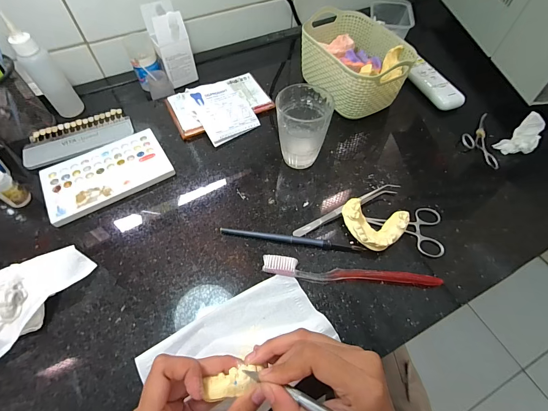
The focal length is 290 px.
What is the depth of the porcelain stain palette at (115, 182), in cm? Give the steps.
Opposite edges: (44, 202), (164, 151)
True size across the view: about 17.5 cm
Size in the image = sqrt((164 - 44)^2 + (202 - 151)^2) = 130 px
Depth = focal length * true size / size in the image = 290 * 17.5 / 130 = 39.0 cm
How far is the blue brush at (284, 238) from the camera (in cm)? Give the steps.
Opposite edges: (219, 229), (365, 250)
True size across the view: about 17.2 cm
Size in the image = sqrt((365 - 219)^2 + (250 - 229)^2) = 148 px
Depth = focal length * true size / size in the image = 290 * 17.2 / 148 = 33.7 cm
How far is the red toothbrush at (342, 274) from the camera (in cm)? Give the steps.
Opposite edges: (263, 264), (437, 286)
True size across the view: about 19.1 cm
Size in the image = sqrt((437 - 263)^2 + (286 - 264)^2) = 175 px
Depth = focal length * true size / size in the image = 290 * 19.1 / 175 = 31.7 cm
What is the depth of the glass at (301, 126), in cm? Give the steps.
Opposite edges: (304, 83), (304, 169)
True size across the view: about 11.2 cm
Size in the image = 169 - 83 = 86 px
Depth = focal length * true size / size in the image = 290 * 11.2 / 86 = 37.8 cm
